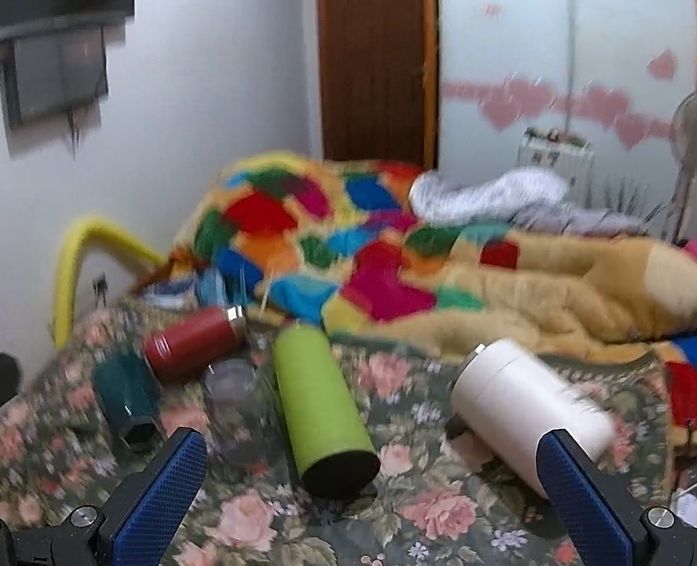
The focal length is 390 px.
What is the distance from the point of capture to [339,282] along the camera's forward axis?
77.8 centimetres

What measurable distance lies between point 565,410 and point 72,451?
1.853 ft

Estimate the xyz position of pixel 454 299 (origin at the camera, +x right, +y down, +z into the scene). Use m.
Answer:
(0.191, 0.028, 0.693)

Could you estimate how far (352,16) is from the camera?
2.390m

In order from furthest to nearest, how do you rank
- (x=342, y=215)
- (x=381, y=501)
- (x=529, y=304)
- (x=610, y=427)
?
1. (x=342, y=215)
2. (x=529, y=304)
3. (x=381, y=501)
4. (x=610, y=427)

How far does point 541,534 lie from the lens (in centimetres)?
24.2

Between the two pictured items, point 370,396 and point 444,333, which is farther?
point 444,333

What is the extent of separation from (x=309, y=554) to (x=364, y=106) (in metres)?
2.904

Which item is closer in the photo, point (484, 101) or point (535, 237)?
point (535, 237)

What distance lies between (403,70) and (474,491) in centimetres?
278.6

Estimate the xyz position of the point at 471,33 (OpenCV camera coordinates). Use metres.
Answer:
(0.628, -1.362, 1.730)

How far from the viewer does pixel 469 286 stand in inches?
28.27

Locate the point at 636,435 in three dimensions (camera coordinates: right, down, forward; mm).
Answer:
(333, 168, 339)

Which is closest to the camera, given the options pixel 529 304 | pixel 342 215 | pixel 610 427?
pixel 610 427

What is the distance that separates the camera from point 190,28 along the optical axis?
152.0 centimetres

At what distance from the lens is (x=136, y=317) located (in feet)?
2.363

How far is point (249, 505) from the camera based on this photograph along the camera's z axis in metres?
0.294

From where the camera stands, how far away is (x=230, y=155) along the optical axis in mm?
2074

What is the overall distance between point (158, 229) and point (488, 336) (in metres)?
1.544

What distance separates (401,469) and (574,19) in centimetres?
224.2

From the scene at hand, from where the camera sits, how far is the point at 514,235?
78.4 cm

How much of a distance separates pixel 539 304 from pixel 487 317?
0.105 meters

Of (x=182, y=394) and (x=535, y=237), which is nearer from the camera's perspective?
(x=182, y=394)
